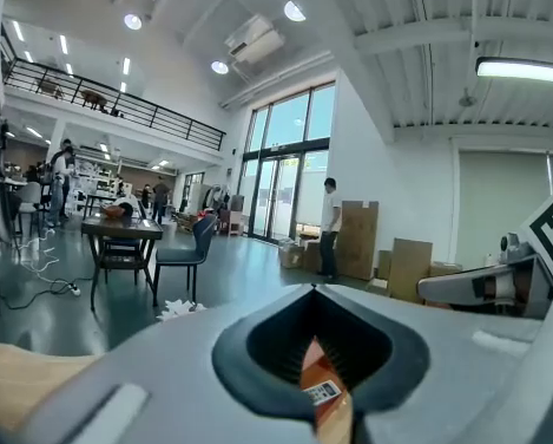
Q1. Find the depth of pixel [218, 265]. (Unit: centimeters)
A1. about 277.5cm

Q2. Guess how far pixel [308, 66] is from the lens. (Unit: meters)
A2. about 3.308m

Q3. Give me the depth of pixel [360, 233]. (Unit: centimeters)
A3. about 260.2cm

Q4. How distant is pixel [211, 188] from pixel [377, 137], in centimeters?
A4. about 470.8cm

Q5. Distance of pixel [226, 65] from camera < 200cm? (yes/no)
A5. no

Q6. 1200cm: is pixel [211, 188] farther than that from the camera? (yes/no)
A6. no

